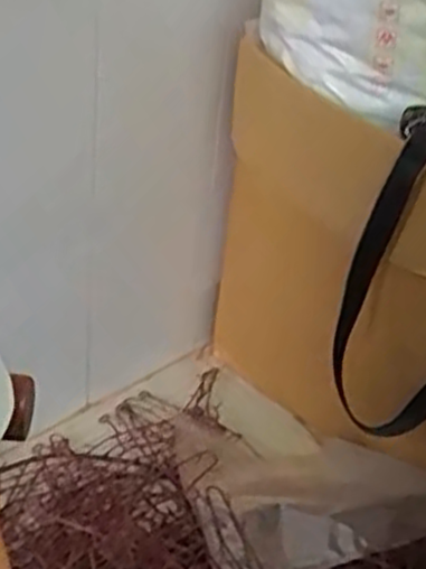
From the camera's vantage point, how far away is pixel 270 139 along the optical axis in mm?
1296

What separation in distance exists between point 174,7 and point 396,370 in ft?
2.026

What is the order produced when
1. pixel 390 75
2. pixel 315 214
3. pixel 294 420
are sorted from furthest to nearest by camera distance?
pixel 294 420, pixel 315 214, pixel 390 75

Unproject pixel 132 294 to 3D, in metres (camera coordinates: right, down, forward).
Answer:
(-0.136, 0.015, 1.473)

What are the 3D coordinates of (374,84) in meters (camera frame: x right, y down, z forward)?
(0.212, -0.262, 1.106)

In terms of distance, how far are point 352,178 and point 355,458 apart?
49.0 cm

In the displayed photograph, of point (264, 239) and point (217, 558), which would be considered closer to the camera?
point (217, 558)

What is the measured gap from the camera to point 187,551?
3.665ft

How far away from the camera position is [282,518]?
3.862 feet

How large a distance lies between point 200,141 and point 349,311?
383 millimetres

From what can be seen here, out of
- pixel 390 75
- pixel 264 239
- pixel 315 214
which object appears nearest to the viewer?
pixel 390 75

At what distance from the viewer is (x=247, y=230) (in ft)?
4.731

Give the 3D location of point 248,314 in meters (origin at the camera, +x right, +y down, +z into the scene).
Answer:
(0.064, 0.052, 1.523)

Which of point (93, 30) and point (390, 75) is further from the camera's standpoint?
point (93, 30)

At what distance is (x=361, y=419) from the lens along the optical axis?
1206 millimetres

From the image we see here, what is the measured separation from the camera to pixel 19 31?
1.380 m

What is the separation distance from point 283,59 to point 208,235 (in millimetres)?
358

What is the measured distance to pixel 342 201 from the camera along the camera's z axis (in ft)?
3.843

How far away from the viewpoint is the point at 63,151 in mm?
1430

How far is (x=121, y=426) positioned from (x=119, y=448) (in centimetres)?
6.3

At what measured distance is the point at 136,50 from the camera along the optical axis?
1.311 metres

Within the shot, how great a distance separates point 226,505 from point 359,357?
268 millimetres

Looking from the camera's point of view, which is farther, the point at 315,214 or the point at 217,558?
the point at 315,214
